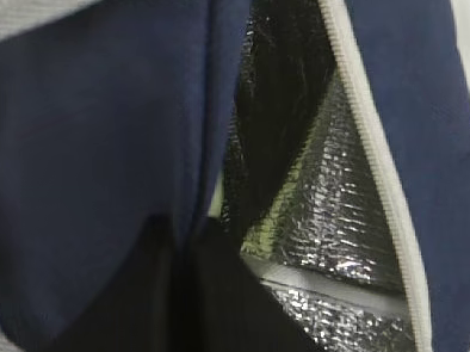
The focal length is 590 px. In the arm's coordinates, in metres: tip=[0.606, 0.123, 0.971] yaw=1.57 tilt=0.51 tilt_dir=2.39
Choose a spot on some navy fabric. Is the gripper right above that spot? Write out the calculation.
Navy fabric: pixel (79, 153)
Spot straight below the gripper: (44, 181)
Error right in the image: about -0.017 m (measured parallel to the ground, though from here the point appears right of the landing spot)
Error up in the image: about 0.024 m
Image right, in the arm's axes = (cos(yaw), sin(yaw)) = (cos(1.57), sin(1.57)) = (0.001, 1.000)
Image up, in the arm's axes = (-sin(yaw), cos(yaw)) = (-1.000, 0.001)
Move = error right * image right + error up * image up = -0.017 * (0.001, 1.000) + 0.024 * (-1.000, 0.001) = (-0.024, -0.017) m
Target = tip + move = (0.606, 0.123) + (-0.024, -0.017) = (0.582, 0.106) m
Length of the move = sqrt((-0.024)^2 + (-0.017)^2) = 0.029 m
Lined up (within 0.02 m)? 0.029 >= 0.02, so no
